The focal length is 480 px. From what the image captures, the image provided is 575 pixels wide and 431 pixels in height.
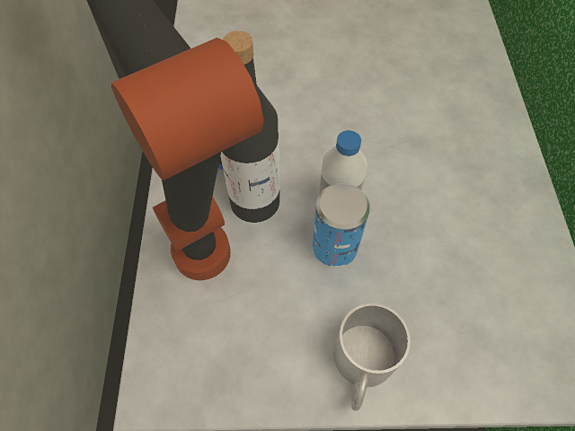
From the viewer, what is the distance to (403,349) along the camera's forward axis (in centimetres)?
55.4

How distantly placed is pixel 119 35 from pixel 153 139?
121 millimetres

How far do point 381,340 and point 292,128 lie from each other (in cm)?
37.5

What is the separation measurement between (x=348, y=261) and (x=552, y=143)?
0.54 metres

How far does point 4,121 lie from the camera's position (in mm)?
853

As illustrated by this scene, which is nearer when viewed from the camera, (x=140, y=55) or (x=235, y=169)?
(x=140, y=55)

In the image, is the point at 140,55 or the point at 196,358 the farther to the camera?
the point at 196,358

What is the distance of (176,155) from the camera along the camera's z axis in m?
0.26

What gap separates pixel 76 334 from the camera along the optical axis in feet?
3.74

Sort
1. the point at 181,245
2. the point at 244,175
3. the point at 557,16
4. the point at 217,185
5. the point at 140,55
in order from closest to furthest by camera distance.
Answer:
the point at 140,55 < the point at 181,245 < the point at 244,175 < the point at 217,185 < the point at 557,16

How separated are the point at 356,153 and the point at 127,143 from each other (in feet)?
3.68

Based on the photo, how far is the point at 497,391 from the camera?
59.3cm

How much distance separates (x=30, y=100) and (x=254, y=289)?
0.64 m

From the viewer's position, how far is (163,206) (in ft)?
1.84

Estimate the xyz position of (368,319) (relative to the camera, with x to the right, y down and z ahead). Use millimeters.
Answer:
(103, 132, 605)

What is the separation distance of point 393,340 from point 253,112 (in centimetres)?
42.6

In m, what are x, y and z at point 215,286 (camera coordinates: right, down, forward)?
(-0.100, 0.099, 0.661)

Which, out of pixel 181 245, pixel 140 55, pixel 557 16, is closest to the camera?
pixel 140 55

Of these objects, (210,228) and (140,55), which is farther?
(210,228)

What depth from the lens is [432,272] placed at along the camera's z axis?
2.204ft

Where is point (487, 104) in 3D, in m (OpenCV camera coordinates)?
(0.347, -0.192, 0.828)

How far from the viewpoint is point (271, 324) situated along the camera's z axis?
0.64 metres

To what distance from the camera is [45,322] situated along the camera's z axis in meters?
0.99
